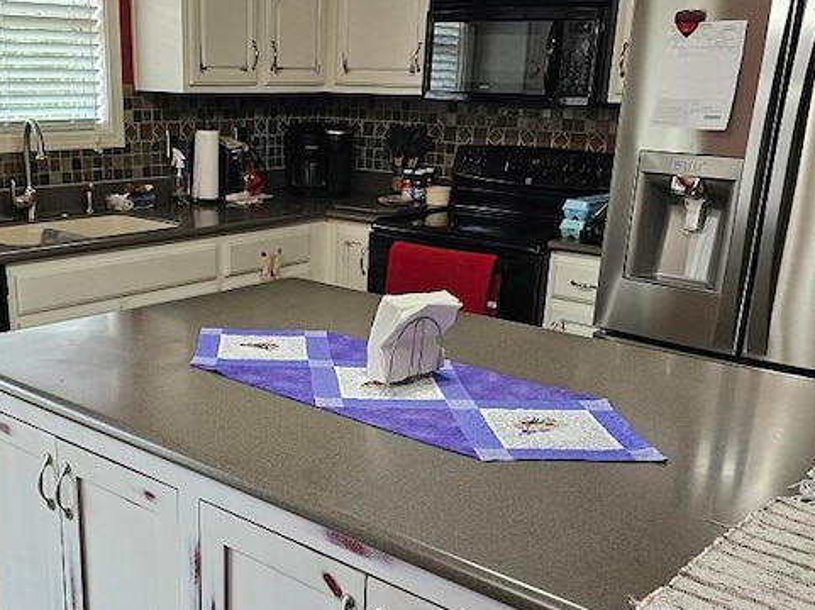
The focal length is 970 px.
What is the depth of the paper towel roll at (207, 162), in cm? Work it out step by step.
Endpoints: (205, 129), (205, 203)
Actual span ≈ 32.7 cm
Span in the image = 203 − 129 = 74 px
Distance = focal length × actual span / span in the image = 970 × 32.7 / 74 = 428.6 cm
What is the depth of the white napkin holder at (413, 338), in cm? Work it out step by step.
Endpoints: (371, 326), (454, 325)
Actual span ≈ 15.9 cm
Span in the image = √((454 − 371)² + (326 − 325)²) = 83 px
Distance = focal length × actual span / span in the image = 970 × 15.9 / 83 = 185.8 cm
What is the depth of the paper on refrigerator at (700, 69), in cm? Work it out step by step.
Endpoints: (705, 20), (705, 131)
Actual span ≈ 32.7 cm
Span in the image = 131 − 20 = 111 px
Distance = focal length × actual span / span in the image = 970 × 32.7 / 111 = 285.8 cm
